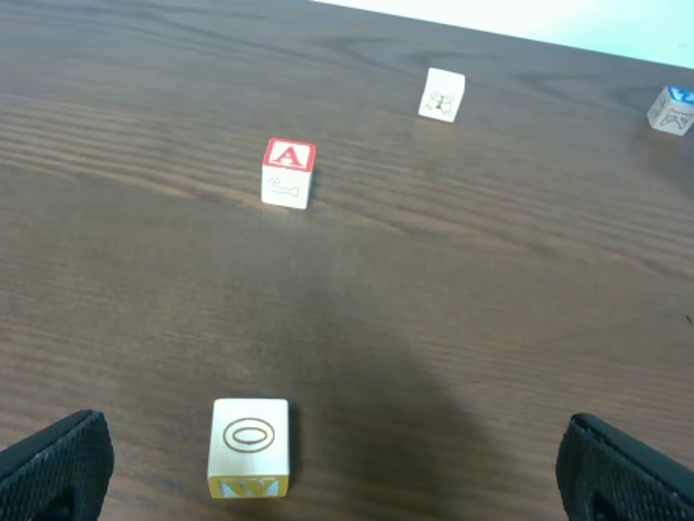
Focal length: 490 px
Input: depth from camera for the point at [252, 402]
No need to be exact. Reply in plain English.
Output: Its depth is about 8 in.
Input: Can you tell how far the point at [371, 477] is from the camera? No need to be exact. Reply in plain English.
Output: It's 8 in away.
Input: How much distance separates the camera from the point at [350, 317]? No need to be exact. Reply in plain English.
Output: The point at [350, 317] sits about 10 in away.
